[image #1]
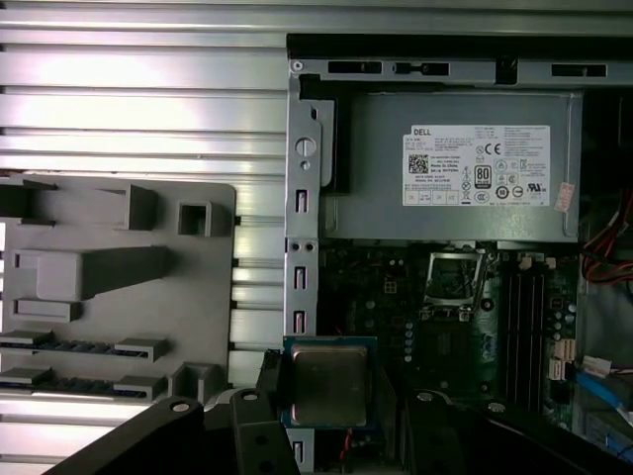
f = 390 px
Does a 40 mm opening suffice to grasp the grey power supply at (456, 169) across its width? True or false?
false
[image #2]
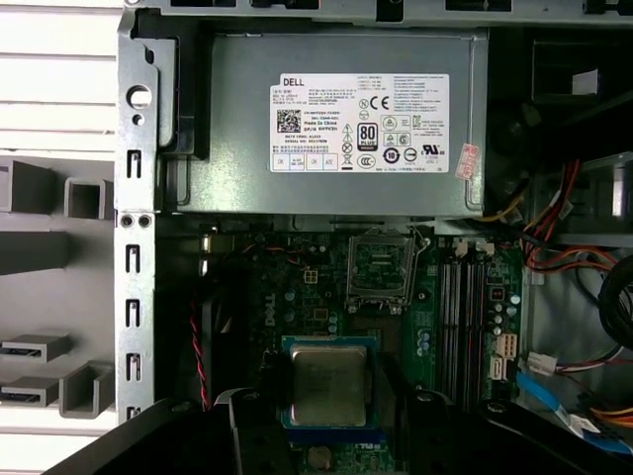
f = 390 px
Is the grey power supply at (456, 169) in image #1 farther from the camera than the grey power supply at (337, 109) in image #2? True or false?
true
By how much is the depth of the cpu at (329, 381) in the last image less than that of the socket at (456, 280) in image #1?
191 mm
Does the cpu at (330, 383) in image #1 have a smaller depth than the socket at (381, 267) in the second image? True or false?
true
